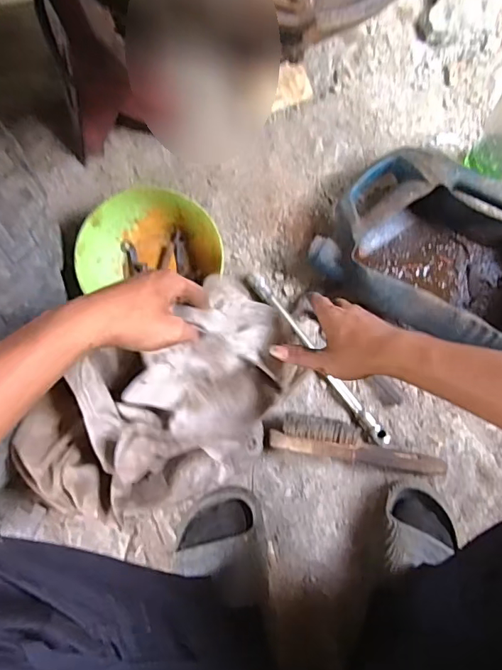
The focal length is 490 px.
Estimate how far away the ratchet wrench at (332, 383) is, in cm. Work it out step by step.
Opposite edges: (247, 273), (386, 445)
Real size parallel to the image plane ≈ 31.5 cm
Size in the image = √((386 - 247)² + (445 - 273)²) = 221 px
Distance from the camera = focal length × real size / size in the image = 490 × 31.5 / 221 = 69.8 cm
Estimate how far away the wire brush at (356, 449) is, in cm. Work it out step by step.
Opposite edges: (265, 428), (446, 463)
Real size parallel to the image plane ≈ 25.6 cm
Size in the image = √((446 - 265)² + (463 - 428)²) = 184 px
Distance from the camera = focal length × real size / size in the image = 490 × 25.6 / 184 = 68.2 cm
